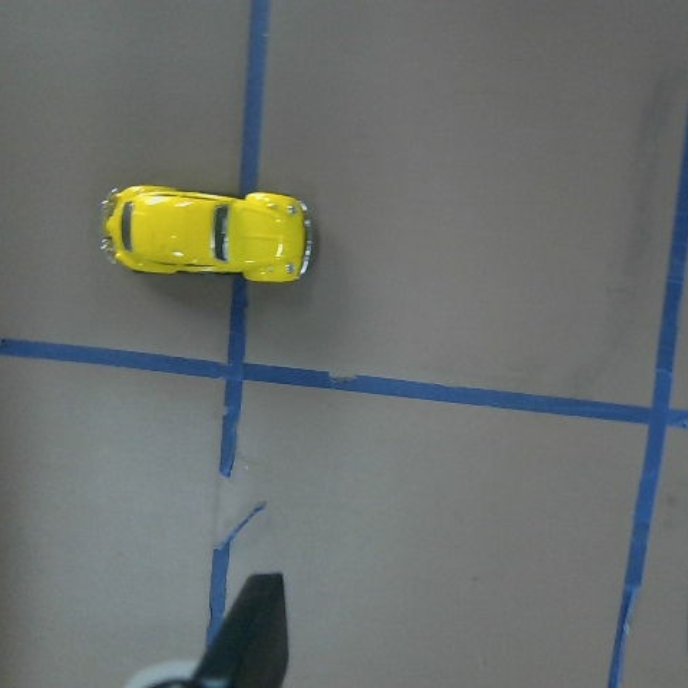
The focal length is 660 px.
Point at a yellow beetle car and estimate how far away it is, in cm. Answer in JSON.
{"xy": [165, 230], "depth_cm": 34.2}
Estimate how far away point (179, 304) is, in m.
0.386
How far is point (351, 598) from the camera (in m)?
0.404
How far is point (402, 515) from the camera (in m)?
0.396
